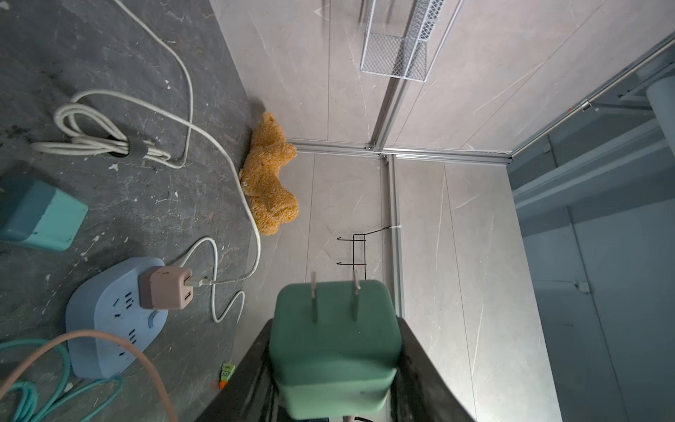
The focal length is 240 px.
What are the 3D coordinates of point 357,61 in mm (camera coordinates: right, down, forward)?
(50, -318, 570)

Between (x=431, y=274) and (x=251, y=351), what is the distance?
30.96 inches

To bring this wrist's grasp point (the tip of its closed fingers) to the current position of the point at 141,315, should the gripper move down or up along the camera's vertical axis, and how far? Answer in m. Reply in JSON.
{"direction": "down", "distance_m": 0.070}

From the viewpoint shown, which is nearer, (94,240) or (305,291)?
(305,291)

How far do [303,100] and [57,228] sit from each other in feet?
1.98

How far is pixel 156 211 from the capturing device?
1.065 feet

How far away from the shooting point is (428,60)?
1.814 ft

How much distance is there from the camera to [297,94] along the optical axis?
2.205 ft

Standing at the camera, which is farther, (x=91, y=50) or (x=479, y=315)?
(x=479, y=315)

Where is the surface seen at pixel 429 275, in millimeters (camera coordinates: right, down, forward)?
(303, 225, 766)

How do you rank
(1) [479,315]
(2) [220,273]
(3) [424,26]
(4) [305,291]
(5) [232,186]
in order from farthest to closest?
1. (1) [479,315]
2. (5) [232,186]
3. (2) [220,273]
4. (3) [424,26]
5. (4) [305,291]

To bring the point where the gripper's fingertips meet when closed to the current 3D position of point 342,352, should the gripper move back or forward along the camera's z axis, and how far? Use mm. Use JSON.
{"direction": "back", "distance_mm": 22}

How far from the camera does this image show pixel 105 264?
253 mm

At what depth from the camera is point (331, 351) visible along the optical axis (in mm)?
73

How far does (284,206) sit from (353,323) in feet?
1.62

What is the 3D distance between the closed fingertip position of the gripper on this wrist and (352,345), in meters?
0.02

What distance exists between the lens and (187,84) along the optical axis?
1.247 ft

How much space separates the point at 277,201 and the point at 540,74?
702 millimetres

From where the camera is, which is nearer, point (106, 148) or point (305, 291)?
point (305, 291)

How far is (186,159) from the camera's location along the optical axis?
387 millimetres

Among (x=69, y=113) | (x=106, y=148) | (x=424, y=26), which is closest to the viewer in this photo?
(x=69, y=113)

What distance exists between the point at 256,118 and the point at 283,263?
0.44 m

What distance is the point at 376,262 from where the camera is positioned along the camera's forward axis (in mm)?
776

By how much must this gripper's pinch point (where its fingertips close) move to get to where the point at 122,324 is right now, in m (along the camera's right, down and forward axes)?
(-0.220, 0.067, 0.147)

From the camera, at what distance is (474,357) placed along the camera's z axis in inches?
27.48

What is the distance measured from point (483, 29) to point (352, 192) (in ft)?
1.76

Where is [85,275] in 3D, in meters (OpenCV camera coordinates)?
(-0.248, 0.068, 0.233)
